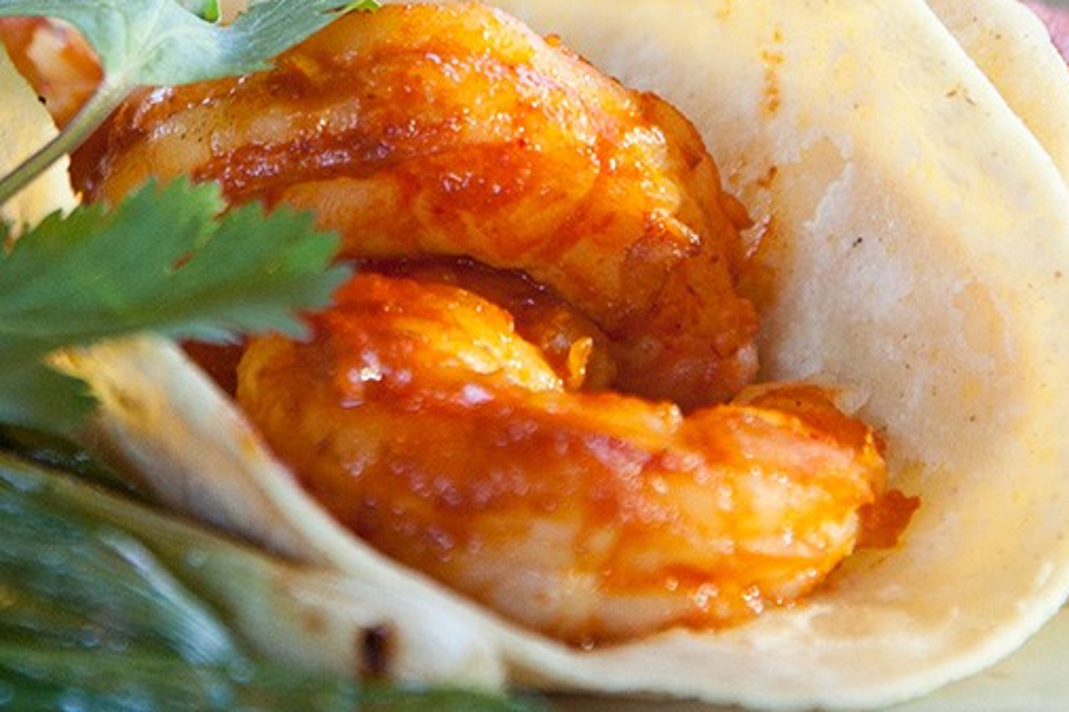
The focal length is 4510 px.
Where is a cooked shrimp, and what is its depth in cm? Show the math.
Pixel: (478, 176)
Edges: (127, 100), (740, 263)
Apparent size = sqrt((740 - 127)**2 + (263 - 100)**2) = 634 px
True size ~ 4.5 cm
Depth = focal length * true size / apparent size = 4510 * 4.5 / 634 = 32.0 cm
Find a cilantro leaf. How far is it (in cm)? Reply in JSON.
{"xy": [87, 298], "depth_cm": 29.5}
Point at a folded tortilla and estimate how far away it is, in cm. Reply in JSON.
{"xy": [824, 191], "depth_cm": 33.4}
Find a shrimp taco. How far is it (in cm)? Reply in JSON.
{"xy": [632, 273], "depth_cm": 32.0}
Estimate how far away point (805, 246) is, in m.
0.335
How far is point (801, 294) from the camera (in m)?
0.335
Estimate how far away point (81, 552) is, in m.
0.290
